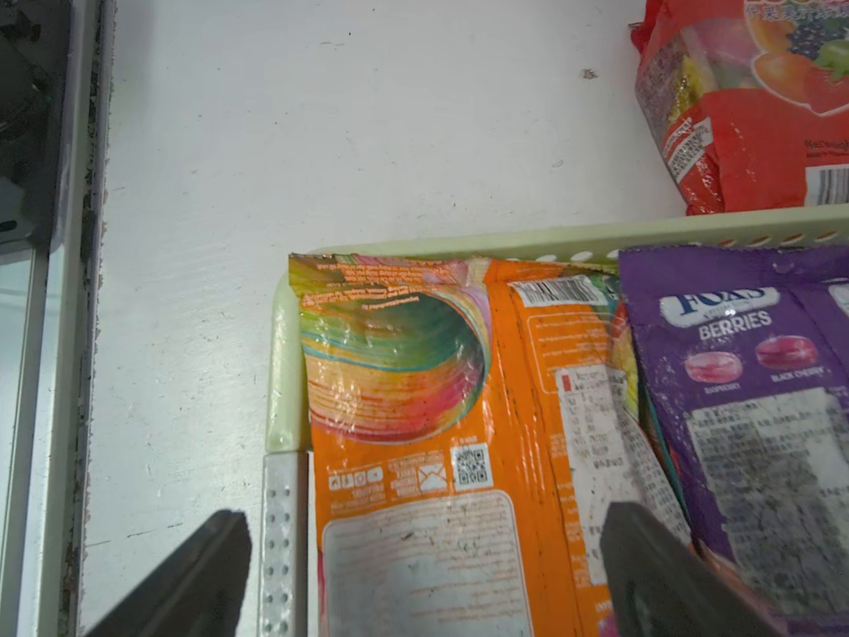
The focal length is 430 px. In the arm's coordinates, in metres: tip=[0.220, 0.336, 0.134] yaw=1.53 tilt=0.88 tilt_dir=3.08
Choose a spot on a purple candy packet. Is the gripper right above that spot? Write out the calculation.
Purple candy packet: pixel (818, 406)
Spot straight below the gripper: (395, 505)
Gap right in the picture ~ 0.137 m
Gap up in the picture ~ 0.030 m
Picture right, in the arm's axes = (cos(yaw), sin(yaw)) = (cos(1.53), sin(1.53)) = (0.041, 0.999)
Picture up, in the arm's axes = (-sin(yaw), cos(yaw)) = (-0.999, 0.041)
Move = gap right * picture right + gap up * picture up = 0.137 * (0.041, 0.999) + 0.030 * (-0.999, 0.041) = (-0.024, 0.138) m
Target = tip + move = (0.220, 0.336) + (-0.024, 0.138) = (0.196, 0.474) m
Length of the move = sqrt((-0.024)**2 + 0.138**2) = 0.140 m
Lined up (within 0.02 m)? 0.140 >= 0.02, so no
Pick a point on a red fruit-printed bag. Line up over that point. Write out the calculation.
Red fruit-printed bag: pixel (810, 93)
Spot straight below the gripper: (395, 505)
Gap right in the picture ~ 0.209 m
Gap up in the picture ~ 0.177 m
Picture right, in the arm's axes = (cos(yaw), sin(yaw)) = (cos(1.53), sin(1.53)) = (0.041, 0.999)
Picture up, in the arm's axes = (-sin(yaw), cos(yaw)) = (-0.999, 0.041)
Move = gap right * picture right + gap up * picture up = 0.209 * (0.041, 0.999) + 0.177 * (-0.999, 0.041) = (-0.168, 0.216) m
Target = tip + move = (0.220, 0.336) + (-0.168, 0.216) = (0.052, 0.552) m
Length of the move = sqrt((-0.168)**2 + 0.216**2) = 0.274 m
Lined up to begin with (within 0.02 m)? 0.274 >= 0.02, so no
